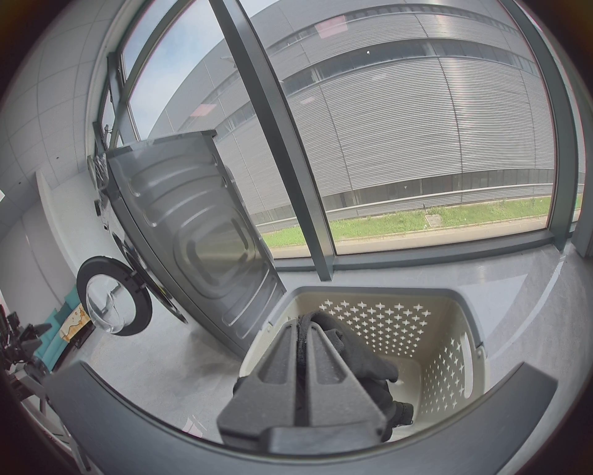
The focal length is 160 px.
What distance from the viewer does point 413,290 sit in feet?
0.828

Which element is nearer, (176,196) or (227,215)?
(176,196)

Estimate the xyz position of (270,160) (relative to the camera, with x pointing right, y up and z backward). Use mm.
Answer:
(-121, 367, -724)

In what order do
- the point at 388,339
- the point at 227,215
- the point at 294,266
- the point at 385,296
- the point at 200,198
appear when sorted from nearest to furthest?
the point at 385,296 → the point at 388,339 → the point at 200,198 → the point at 227,215 → the point at 294,266

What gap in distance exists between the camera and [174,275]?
34.0cm

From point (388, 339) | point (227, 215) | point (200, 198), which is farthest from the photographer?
point (227, 215)

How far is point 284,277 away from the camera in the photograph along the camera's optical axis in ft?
3.249

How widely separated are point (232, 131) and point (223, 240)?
1.970ft

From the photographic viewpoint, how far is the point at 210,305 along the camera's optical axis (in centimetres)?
41.3

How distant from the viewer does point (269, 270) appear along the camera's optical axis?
0.681 m

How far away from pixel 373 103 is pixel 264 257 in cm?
72.6

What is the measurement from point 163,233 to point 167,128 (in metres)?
1.140

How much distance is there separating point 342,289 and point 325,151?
53.9 cm

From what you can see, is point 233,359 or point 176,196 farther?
point 233,359

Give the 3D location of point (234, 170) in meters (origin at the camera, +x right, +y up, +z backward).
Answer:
(-0.349, 0.373, -0.840)

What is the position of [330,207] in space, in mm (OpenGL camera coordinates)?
(168, 140, -756)

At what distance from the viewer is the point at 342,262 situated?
0.846 meters

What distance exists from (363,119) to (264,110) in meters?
0.366

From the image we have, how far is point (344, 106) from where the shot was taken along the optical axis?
0.476 metres

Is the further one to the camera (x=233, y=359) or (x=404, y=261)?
(x=404, y=261)

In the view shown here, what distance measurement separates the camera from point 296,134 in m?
0.609

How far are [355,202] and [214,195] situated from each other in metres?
0.574

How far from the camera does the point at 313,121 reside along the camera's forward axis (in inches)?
21.67
